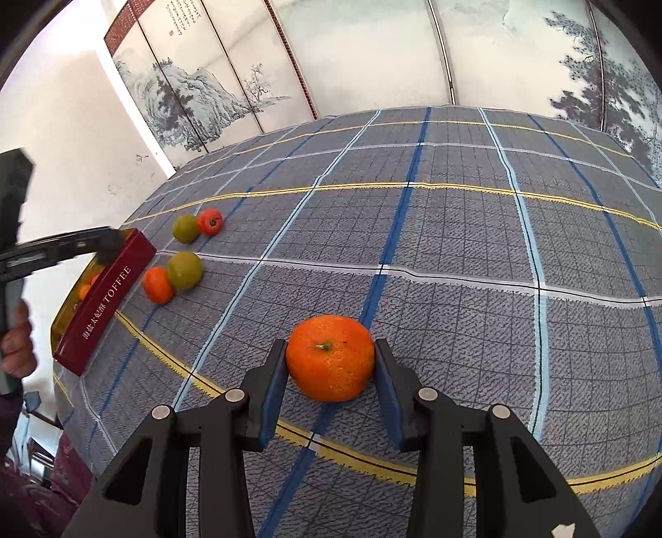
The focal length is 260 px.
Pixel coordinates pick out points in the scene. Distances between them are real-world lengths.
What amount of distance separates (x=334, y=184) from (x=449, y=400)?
0.238m

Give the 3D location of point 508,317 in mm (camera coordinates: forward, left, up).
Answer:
(112, -97, -20)

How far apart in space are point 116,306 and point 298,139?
42.2 cm

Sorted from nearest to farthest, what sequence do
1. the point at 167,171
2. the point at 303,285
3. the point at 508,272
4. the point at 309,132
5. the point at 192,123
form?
the point at 508,272 < the point at 303,285 < the point at 309,132 < the point at 192,123 < the point at 167,171

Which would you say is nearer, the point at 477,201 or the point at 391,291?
the point at 391,291

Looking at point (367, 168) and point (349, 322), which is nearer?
point (349, 322)

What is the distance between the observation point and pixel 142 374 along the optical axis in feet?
0.550

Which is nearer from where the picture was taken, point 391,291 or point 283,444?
point 283,444

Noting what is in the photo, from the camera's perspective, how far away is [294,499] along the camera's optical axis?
0.282ft

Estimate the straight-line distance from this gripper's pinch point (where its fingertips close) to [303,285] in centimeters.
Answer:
6.0

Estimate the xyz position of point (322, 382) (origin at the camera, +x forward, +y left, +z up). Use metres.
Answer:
(0.095, 0.003, -0.040)

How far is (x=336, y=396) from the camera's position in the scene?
98 millimetres

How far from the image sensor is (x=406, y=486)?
79 millimetres

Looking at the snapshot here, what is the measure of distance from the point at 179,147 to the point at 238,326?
73.25 inches

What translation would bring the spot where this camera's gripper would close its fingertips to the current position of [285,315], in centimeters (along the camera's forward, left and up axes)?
(3.3, 3.0, 1.4)

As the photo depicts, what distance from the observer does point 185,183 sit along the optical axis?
0.535 m

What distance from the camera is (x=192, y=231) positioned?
0.894 feet

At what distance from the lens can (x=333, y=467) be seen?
94 millimetres

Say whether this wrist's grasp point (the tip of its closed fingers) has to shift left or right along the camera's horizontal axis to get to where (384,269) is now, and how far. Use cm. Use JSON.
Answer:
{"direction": "right", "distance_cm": 3.4}

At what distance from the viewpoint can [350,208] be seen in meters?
0.220

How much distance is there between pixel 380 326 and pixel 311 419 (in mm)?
62

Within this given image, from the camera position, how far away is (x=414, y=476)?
0.266 feet

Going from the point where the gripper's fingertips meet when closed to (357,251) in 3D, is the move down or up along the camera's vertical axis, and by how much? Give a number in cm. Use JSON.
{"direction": "up", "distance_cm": 5.8}

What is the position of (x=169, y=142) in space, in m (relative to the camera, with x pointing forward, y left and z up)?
(1.373, 1.161, 1.001)

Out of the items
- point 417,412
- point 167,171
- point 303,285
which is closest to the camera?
point 417,412

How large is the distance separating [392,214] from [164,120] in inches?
73.56

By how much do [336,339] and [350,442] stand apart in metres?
0.051
